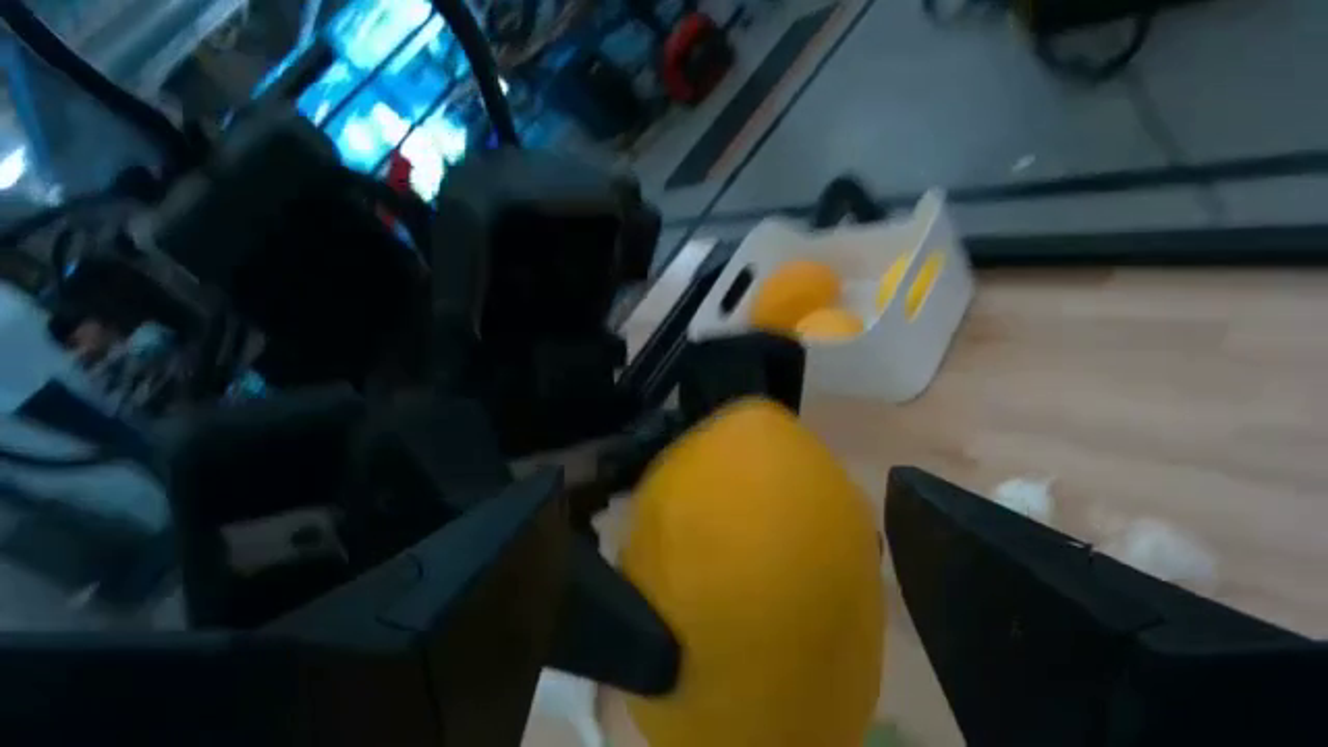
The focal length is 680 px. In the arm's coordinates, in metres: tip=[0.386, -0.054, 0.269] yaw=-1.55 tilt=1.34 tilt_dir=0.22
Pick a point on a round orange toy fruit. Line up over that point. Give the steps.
Round orange toy fruit: pixel (750, 550)
Spot straight below the gripper: (809, 555)
Offset right in the picture ≈ -0.009 m
Offset up in the picture ≈ 0.002 m
Picture right, in the arm's axes = (cos(yaw), sin(yaw)) = (cos(-1.55), sin(-1.55)) = (0.021, -1.000)
Picture up, in the arm's axes = (-sin(yaw), cos(yaw)) = (1.000, 0.021)
Move = offset right × picture right + offset up × picture up = -0.009 × (0.021, -1.000) + 0.002 × (1.000, 0.021) = (0.002, 0.009) m
Target = tip + move = (0.386, -0.054) + (0.002, 0.009) = (0.388, -0.045) m
Length of the move = √(0.002² + 0.009²) = 0.009 m
Lined up already (within 0.02 m)? 0.009 < 0.02, so yes
